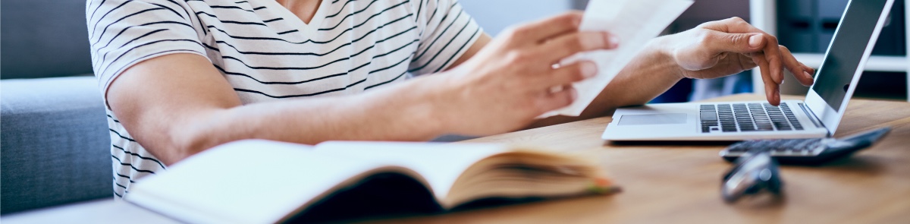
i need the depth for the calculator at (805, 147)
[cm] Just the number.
98.9
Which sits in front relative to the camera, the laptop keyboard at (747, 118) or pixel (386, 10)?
laptop keyboard at (747, 118)
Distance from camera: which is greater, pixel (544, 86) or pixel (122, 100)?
pixel (122, 100)
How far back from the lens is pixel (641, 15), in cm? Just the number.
91.5
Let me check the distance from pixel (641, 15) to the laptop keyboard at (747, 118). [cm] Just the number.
36.7
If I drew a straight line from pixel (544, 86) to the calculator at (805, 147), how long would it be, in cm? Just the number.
24.1
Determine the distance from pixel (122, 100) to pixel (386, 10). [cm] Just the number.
50.6
